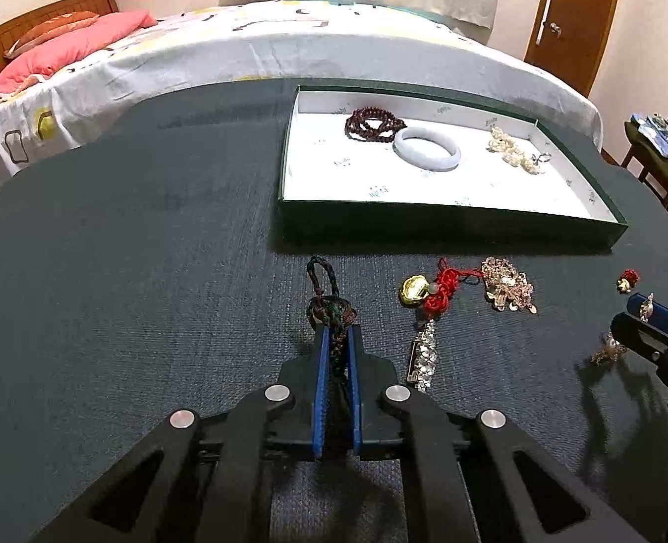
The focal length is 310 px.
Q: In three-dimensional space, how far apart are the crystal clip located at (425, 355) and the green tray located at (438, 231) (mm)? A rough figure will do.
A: Approximately 87 mm.
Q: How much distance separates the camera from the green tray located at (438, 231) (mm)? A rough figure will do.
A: Approximately 193 mm.
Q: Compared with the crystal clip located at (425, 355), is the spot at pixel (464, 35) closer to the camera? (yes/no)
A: No.
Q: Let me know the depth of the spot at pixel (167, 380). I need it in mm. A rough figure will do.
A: Approximately 134 mm.
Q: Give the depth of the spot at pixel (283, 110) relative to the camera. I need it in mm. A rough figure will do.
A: Approximately 335 mm.
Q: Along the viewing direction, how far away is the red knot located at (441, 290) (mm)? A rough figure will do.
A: Approximately 164 mm.
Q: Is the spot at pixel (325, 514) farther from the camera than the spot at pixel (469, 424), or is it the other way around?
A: The spot at pixel (325, 514).
